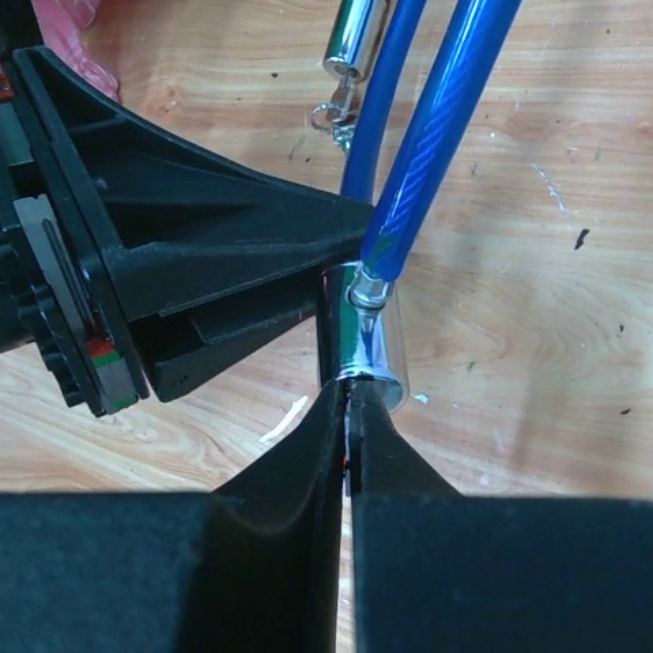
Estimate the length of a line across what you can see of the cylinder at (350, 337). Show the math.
Real size ≈ 2.3 cm
Edge pixels: (319, 339), (402, 336)
Size in pixels = √((402 - 319)² + (339 - 336)²) = 83 px
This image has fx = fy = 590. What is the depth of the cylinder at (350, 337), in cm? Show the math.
Depth = focal length × real size / size in pixels = 590 × 2.3 / 83 = 16.3 cm
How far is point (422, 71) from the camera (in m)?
0.279
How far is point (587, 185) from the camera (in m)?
0.235
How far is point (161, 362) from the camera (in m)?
0.170
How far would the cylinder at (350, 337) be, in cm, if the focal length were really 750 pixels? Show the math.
Depth = focal length × real size / size in pixels = 750 × 2.3 / 83 = 20.8 cm
